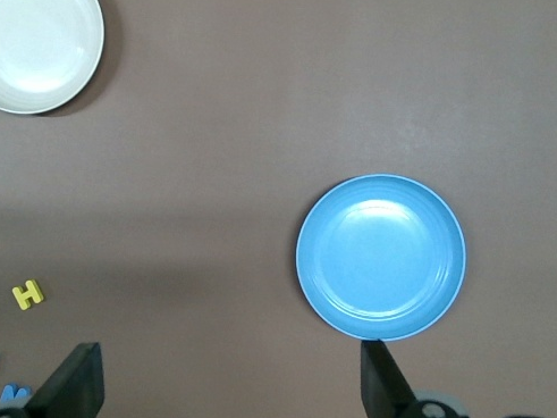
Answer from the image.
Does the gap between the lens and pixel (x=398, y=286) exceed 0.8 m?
No
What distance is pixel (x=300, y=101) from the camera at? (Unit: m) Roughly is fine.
The distance between the lens and pixel (x=300, y=101) is 0.54 m.
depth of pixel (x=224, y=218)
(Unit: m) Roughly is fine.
From the lens, pixel (x=224, y=218) is about 0.55 m away.
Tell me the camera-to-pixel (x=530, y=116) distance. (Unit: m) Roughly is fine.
The camera is separated from pixel (x=530, y=116) by 0.53 m.
